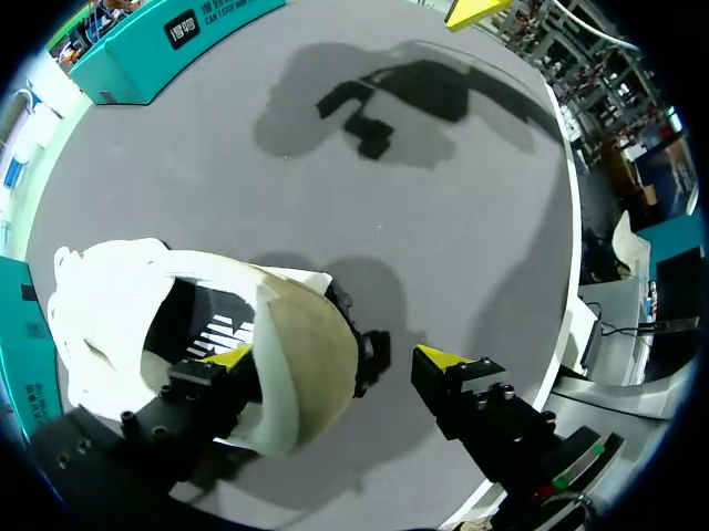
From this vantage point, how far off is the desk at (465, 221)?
roughly 18.7 centimetres
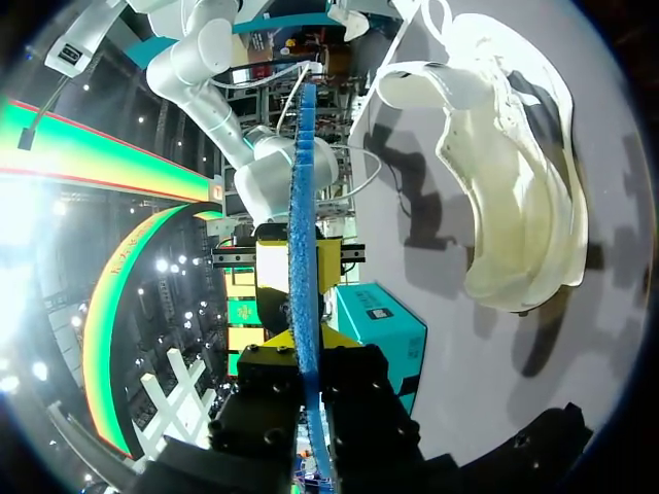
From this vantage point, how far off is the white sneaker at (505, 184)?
roughly 12.3 centimetres
